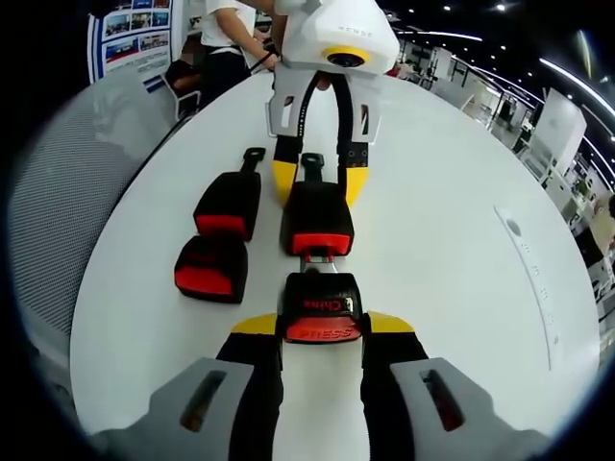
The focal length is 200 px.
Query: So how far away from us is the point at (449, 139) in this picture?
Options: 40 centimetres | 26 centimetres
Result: 40 centimetres
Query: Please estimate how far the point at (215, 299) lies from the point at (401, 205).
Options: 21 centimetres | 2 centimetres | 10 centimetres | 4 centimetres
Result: 21 centimetres
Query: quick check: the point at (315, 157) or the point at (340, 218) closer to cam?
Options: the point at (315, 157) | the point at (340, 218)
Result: the point at (340, 218)
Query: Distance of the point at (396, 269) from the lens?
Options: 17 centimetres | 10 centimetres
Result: 17 centimetres
